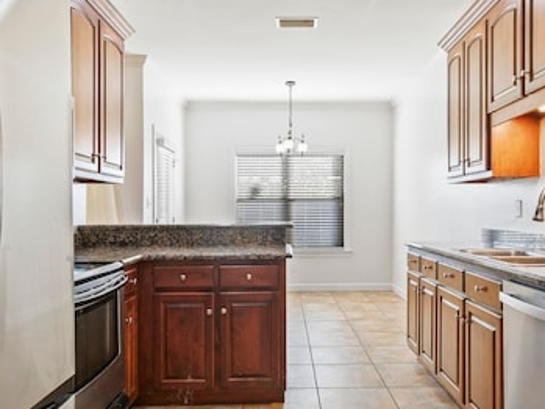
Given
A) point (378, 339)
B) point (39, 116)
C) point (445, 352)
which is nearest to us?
point (39, 116)

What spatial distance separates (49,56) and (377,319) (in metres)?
4.54

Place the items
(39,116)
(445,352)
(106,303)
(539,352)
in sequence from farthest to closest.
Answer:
1. (445,352)
2. (106,303)
3. (539,352)
4. (39,116)

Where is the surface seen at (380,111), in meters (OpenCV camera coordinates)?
(1.54, -1.32, 6.81)

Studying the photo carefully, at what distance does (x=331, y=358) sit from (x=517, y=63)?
2.53 metres

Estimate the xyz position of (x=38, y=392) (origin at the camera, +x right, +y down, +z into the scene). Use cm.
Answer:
(-53, 43, 113)

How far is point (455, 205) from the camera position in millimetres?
4382

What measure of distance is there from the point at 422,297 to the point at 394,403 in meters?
0.77

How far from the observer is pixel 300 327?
487 centimetres

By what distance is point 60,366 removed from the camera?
1251 mm

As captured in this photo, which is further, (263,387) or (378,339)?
(378,339)

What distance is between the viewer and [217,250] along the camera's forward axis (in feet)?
10.8

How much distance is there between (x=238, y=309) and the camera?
2.99 meters

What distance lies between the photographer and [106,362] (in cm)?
242

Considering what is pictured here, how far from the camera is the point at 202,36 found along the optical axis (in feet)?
13.6

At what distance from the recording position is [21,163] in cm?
106

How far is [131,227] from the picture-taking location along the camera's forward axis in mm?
3654

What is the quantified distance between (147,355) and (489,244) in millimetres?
2543

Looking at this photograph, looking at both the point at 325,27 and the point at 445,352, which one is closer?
the point at 445,352

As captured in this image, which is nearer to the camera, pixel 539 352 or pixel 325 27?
pixel 539 352

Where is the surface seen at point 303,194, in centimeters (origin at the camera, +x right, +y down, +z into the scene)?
(46, -14, 689)

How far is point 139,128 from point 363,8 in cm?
237

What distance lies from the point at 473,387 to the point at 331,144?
4.70 metres
